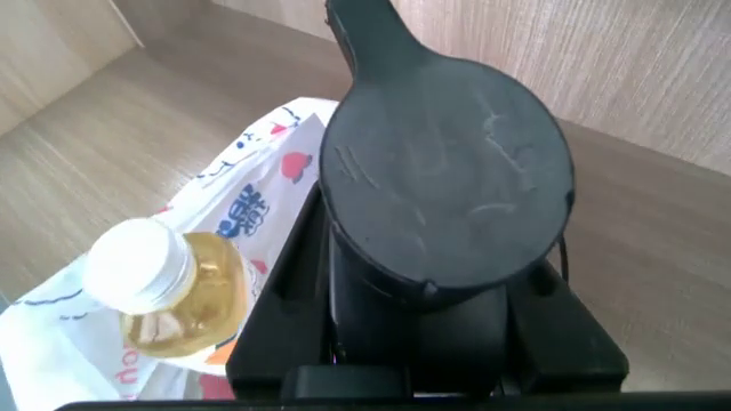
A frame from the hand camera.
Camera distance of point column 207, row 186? 11.6 in.
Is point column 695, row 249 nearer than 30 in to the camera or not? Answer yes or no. Yes.
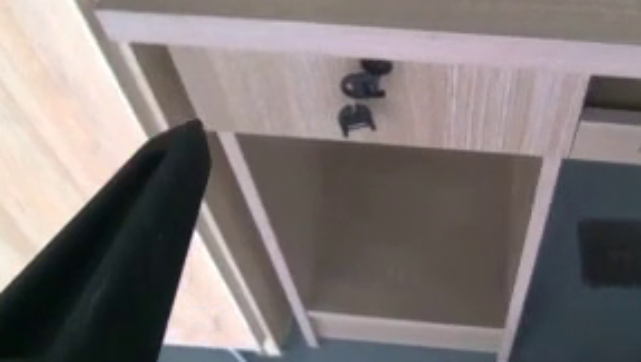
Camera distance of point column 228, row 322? 37.1 in.
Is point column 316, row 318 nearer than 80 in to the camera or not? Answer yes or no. Yes.
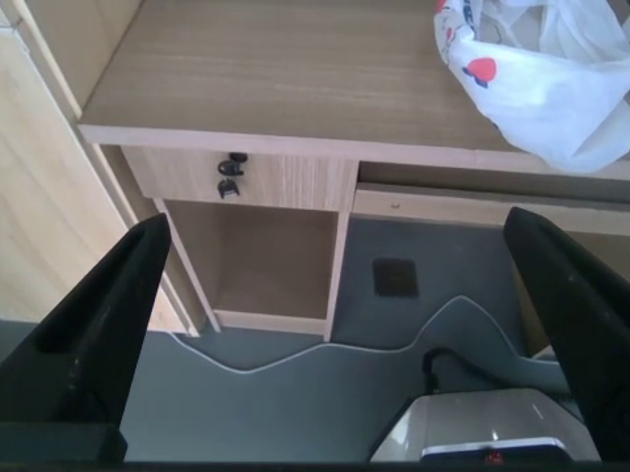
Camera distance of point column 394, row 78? 21.4 in.
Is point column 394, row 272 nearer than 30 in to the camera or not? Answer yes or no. No.
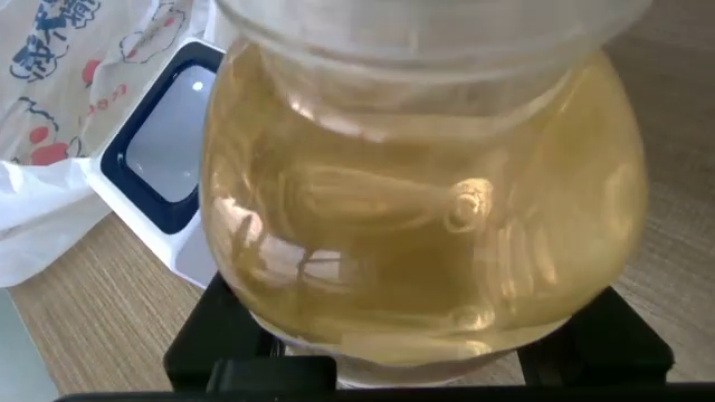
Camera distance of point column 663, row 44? 8.2 in.
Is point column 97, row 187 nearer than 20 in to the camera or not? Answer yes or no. Yes.
